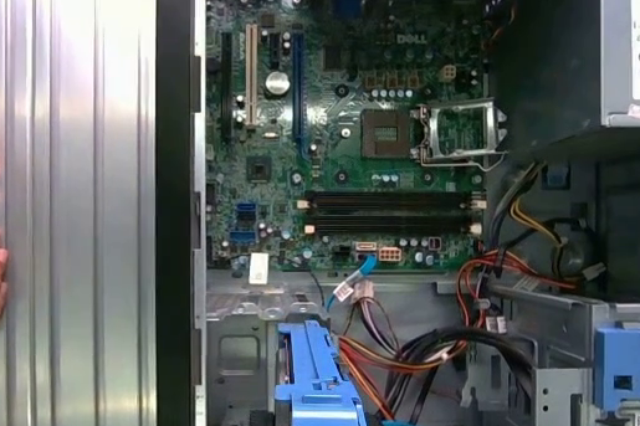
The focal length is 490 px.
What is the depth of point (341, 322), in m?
0.43
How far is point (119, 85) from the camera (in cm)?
43.8
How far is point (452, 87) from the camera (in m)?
0.43
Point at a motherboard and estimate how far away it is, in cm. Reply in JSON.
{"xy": [322, 86], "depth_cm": 42.5}
